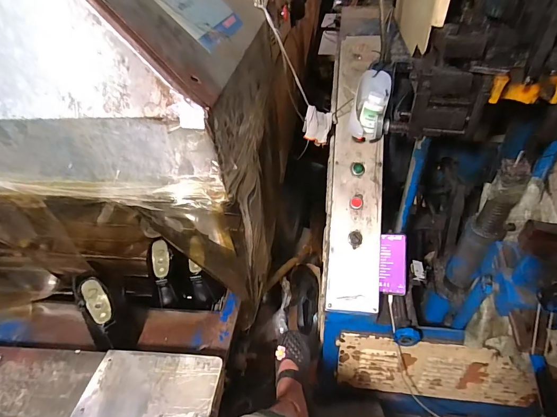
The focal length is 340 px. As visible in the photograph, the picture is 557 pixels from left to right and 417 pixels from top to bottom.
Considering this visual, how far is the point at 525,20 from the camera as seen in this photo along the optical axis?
0.550m

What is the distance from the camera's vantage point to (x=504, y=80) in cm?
57.2

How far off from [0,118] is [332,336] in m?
0.802

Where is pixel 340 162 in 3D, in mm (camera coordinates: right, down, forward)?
(165, -120, 894)

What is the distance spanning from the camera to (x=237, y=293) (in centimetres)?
77.2

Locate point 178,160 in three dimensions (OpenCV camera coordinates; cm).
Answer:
(-14.2, -6.9, 50.2)

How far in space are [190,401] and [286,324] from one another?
1.887 feet

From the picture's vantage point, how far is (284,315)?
1130 mm

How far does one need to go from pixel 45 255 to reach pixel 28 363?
24.6 cm

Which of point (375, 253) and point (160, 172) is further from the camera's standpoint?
point (375, 253)

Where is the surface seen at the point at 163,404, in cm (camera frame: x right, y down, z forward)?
(-18.6, 32.1, 57.0)

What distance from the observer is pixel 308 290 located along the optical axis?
112.9cm

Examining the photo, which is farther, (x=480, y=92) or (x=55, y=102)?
(x=480, y=92)

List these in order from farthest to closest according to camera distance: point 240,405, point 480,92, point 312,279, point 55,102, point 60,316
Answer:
point 312,279
point 240,405
point 60,316
point 480,92
point 55,102

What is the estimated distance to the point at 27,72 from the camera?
0.454m

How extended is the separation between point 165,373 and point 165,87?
0.476 meters

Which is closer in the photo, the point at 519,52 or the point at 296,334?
the point at 519,52

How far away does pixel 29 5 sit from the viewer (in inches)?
16.76

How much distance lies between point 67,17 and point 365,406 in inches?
47.90

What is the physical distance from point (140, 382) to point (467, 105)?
0.759 meters

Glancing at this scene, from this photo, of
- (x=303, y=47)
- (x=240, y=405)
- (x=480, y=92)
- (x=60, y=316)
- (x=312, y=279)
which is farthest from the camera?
(x=303, y=47)

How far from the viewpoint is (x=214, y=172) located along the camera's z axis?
1.682ft

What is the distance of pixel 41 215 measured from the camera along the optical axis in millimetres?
612
